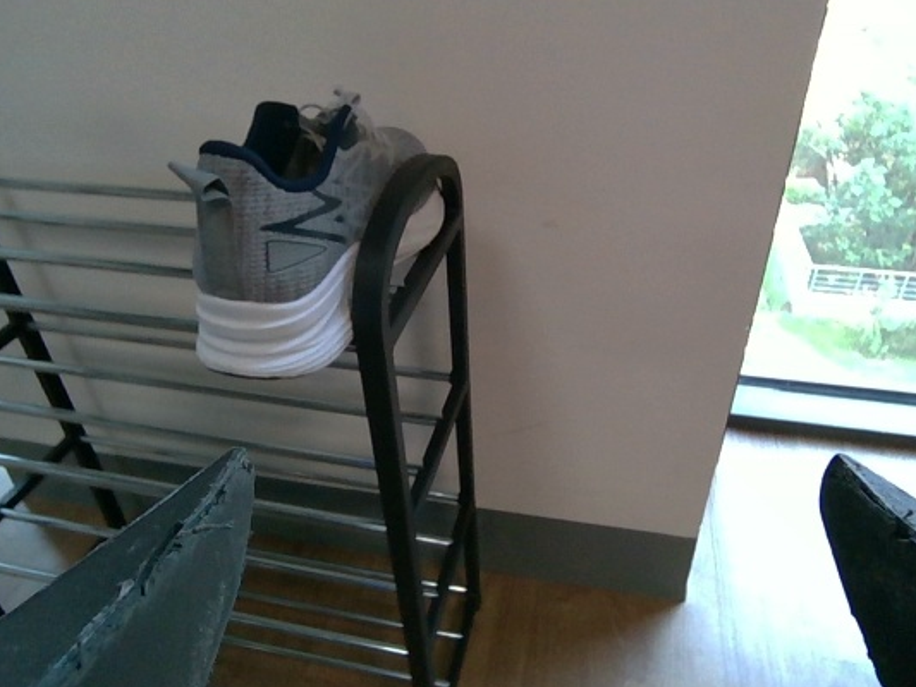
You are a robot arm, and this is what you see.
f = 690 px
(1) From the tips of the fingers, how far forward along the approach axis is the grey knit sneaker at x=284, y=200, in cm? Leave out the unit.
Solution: 24.4
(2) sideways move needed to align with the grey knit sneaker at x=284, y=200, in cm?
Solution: left 10.6
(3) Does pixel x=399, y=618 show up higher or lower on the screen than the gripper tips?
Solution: lower
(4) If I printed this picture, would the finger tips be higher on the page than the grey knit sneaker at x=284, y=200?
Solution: no
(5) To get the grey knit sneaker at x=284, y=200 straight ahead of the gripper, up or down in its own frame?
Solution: down
